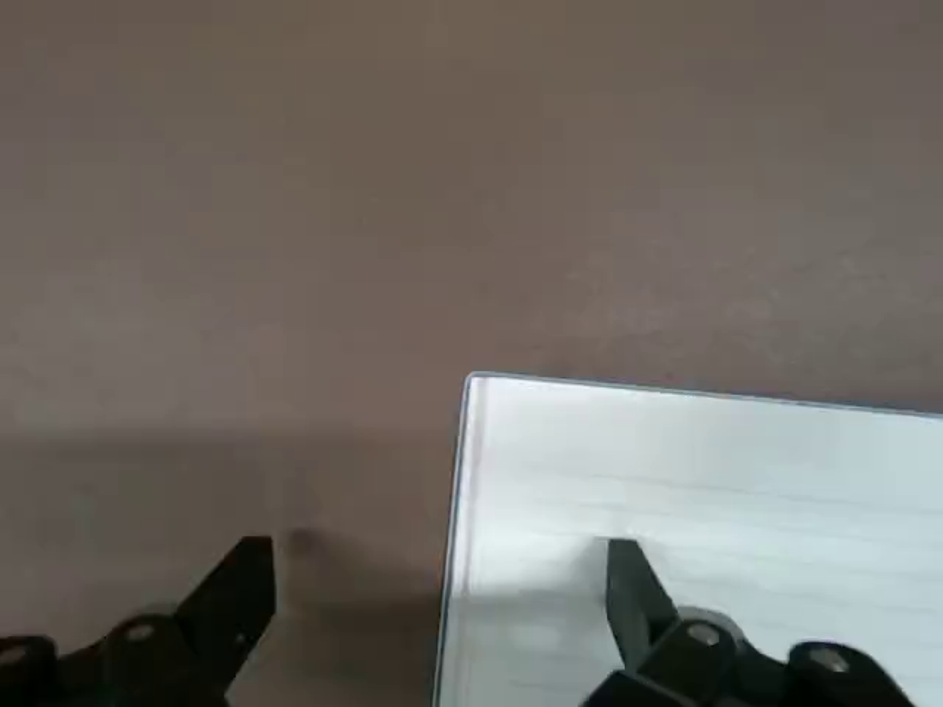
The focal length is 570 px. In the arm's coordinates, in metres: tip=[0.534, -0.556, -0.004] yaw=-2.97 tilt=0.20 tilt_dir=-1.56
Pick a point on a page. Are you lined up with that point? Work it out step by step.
Page: pixel (707, 472)
Where the gripper would land: (443, 546)
Offset right in the picture ≈ 0.069 m
Offset up in the picture ≈ 0.022 m
Picture right, in the arm's axes = (cos(yaw), sin(yaw)) = (cos(-2.97), sin(-2.97)) = (-0.985, -0.171)
Picture up, in the arm's axes = (-sin(yaw), cos(yaw)) = (0.171, -0.985)
Move = offset right · picture right + offset up · picture up = 0.069 · (-0.985, -0.171) + 0.022 · (0.171, -0.985) = (-0.064, -0.033) m
Target = tip + move = (0.534, -0.556) + (-0.064, -0.033) = (0.470, -0.589) m
Length of the move = √((-0.064)² + (-0.033)²) = 0.072 m
Lined up (within 0.02 m)? 0.072 ≥ 0.02, so no
